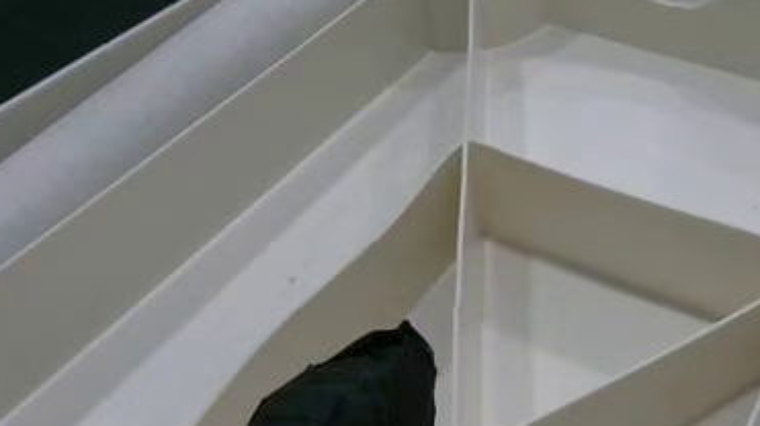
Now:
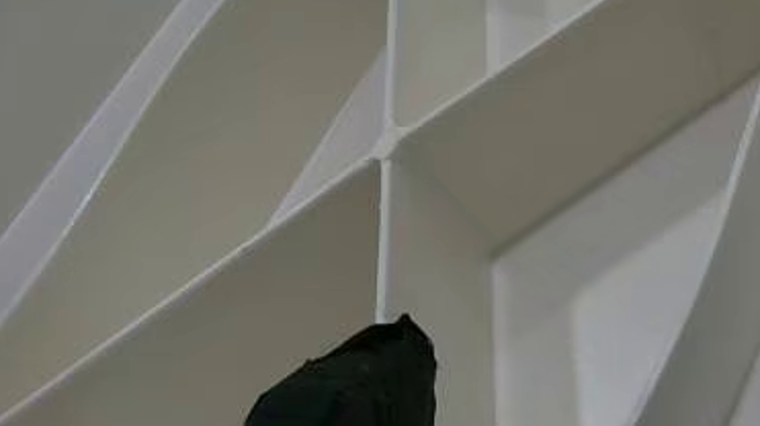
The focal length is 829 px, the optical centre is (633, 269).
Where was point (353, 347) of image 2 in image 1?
on the gripper
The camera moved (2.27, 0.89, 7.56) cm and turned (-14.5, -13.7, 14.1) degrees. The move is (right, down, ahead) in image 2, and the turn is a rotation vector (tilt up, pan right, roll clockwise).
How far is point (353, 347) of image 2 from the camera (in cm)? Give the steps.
Same point in image 1: it moves with the camera, so can't triangulate
Depth by eye ≈ 9.6 cm
